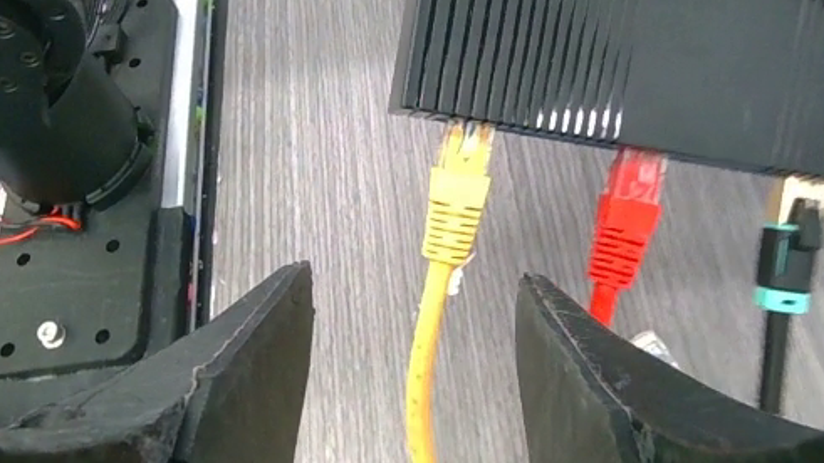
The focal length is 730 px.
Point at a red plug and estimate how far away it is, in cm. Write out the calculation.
Position in the image: (626, 220)
Edge pixels: (592, 233), (648, 242)
Apparent span = sqrt((648 - 592)^2 + (242 - 233)^2) = 57 px
Actual span: about 1.4 cm
Distance = focal length * actual span / apparent span = 730 * 1.4 / 57 = 17.9 cm
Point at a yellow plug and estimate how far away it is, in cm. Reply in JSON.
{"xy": [457, 193], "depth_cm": 16.7}
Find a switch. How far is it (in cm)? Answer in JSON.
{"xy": [697, 19], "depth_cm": 16.5}
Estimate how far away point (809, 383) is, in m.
0.252
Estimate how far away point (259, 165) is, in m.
0.328
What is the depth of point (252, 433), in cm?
9.8
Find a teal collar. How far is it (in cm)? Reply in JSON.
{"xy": [782, 301], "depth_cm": 18.3}
